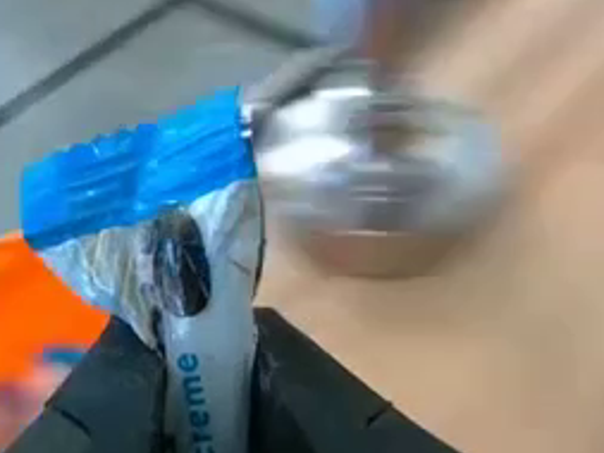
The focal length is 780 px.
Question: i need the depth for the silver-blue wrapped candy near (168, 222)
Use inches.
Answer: 3.5 in

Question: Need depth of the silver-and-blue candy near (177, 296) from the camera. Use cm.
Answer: 8.8 cm

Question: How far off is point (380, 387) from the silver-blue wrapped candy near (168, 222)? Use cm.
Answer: 32.1 cm

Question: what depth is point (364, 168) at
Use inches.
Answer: 17.0 in

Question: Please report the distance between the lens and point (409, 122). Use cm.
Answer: 42.9 cm

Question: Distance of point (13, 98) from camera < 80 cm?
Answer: nope

